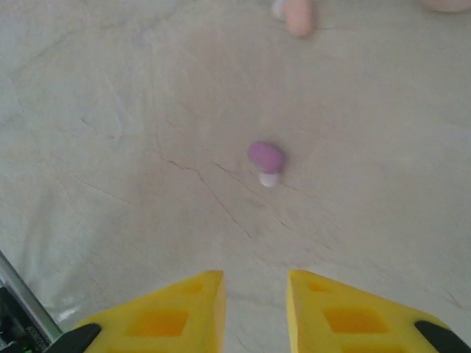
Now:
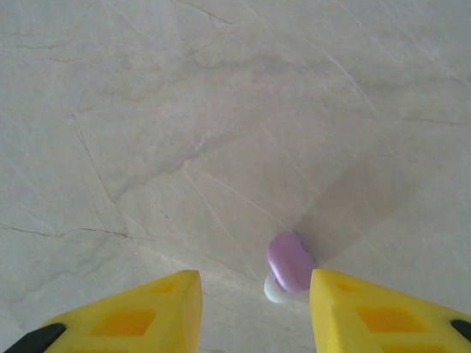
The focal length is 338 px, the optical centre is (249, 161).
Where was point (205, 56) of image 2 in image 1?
out of view
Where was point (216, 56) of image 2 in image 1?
out of view
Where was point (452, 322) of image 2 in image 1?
on the gripper
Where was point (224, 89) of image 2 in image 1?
out of view
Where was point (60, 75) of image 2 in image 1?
out of view
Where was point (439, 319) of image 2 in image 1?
on the gripper
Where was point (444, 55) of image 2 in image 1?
out of view
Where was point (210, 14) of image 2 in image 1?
out of view
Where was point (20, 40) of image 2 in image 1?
out of view
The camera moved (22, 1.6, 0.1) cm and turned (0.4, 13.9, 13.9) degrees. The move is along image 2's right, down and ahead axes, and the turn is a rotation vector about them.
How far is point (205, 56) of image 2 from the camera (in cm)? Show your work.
In image 1: out of view, so can't triangulate
Depth by eye: about 12.8 cm
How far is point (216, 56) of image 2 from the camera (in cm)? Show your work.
In image 1: out of view, so can't triangulate
Depth by eye: about 12.7 cm
